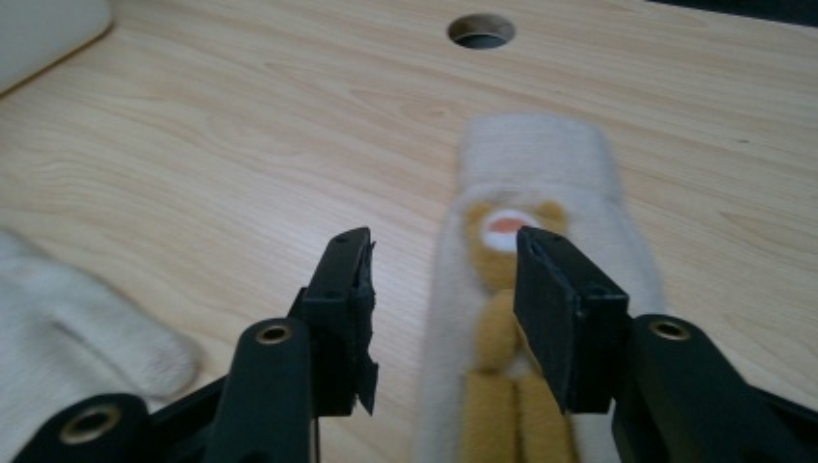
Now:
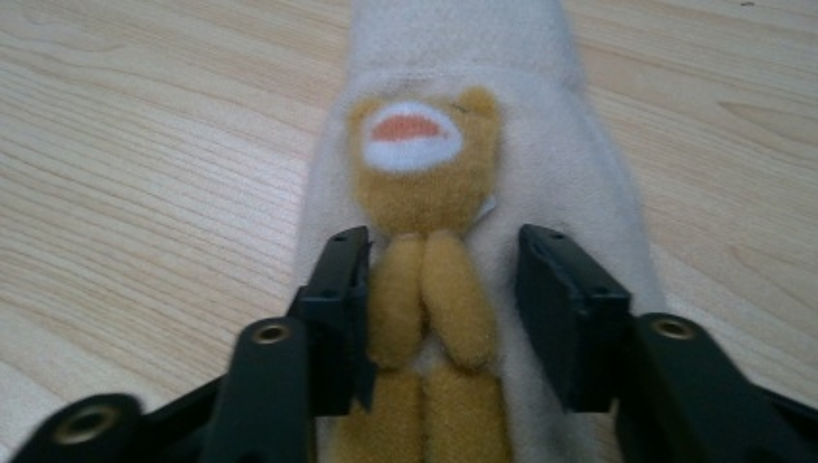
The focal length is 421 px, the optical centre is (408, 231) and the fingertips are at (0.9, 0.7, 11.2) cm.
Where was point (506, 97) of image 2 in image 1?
[569, 207]
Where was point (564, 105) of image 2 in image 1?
[607, 212]
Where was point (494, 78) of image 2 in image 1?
[561, 193]
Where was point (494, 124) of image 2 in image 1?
[562, 225]
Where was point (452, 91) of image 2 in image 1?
[533, 201]
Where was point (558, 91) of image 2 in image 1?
[603, 203]
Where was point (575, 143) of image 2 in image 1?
[615, 238]
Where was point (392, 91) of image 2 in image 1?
[493, 198]
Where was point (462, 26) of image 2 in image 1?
[538, 157]
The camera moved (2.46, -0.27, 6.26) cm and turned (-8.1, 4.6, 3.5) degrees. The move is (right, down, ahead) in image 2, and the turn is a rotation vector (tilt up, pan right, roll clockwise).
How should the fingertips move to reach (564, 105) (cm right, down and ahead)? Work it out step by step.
Same point in image 1: (607, 212)
Lens distortion: small
Corrected for the turn = (607, 212) rotated by (8.1, -4.6, -3.5) degrees = (567, 142)
Parallax in y = 142 - 105 = 37 px
Pixels from centre = 142 - 231 = -89 px
Depth = (focal length × move down - pixels from centre × move ahead) / parallax = (421 × (-0.27) - (-89) × 6.26) / 37 = (-113.67 - (-557.14)) / 37 = 443.47 / 37 = 12.0 cm
Right of the camera = (x - centre x) × depth / focal length = (564 - 408) × 12.0 / 421 = 4.4 cm
Down from the camera = (y - centre y) × depth / focal length = (105 - 231) × 12.0 / 421 = -3.6 cm
Offset = (right, down, depth) - fingertips = (4.4, -3.6, 12.0) - (0.9, 0.7, 11.2) = (3.5, -4.3, 0.8) cm
Between the fingers? no
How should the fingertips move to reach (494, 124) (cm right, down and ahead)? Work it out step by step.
Same point in image 1: (562, 225)
Lens distortion: small
Corrected for the turn = (562, 225) rotated by (8.1, -4.6, -3.5) degrees = (524, 158)
Parallax in y = 158 - 124 = 34 px
Pixels from centre = 158 - 231 = -73 px
Depth = (focal length × move down - pixels from centre × move ahead) / parallax = (421 × (-0.27) - (-73) × 6.26) / 34 = (-113.67 - (-456.98)) / 34 = 343.31 / 34 = 10.1 cm
Right of the camera = (x - centre x) × depth / focal length = (494 - 408) × 10.1 / 421 = 2.1 cm
Down from the camera = (y - centre y) × depth / focal length = (124 - 231) × 10.1 / 421 = -2.6 cm
Offset = (right, down, depth) - fingertips = (2.1, -2.6, 10.1) - (0.9, 0.7, 11.2) = (1.2, -3.3, -1.1) cm
Between the fingers? no
